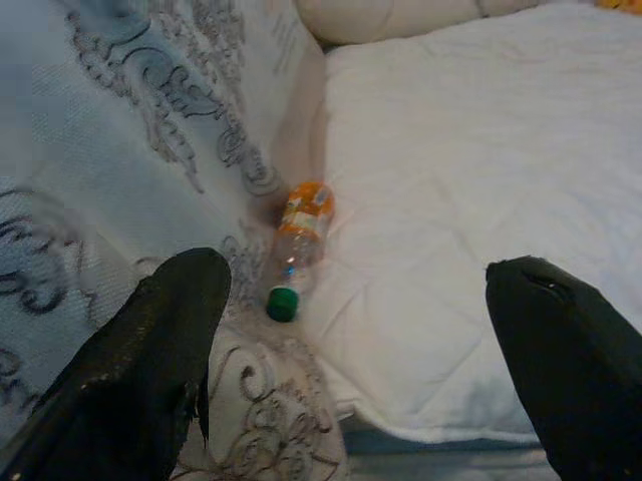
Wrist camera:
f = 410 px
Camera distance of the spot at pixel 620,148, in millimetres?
519
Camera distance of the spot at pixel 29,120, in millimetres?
169
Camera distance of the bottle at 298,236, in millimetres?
438
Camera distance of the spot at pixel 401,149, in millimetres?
615
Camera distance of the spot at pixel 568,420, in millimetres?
70
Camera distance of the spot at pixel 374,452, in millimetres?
343
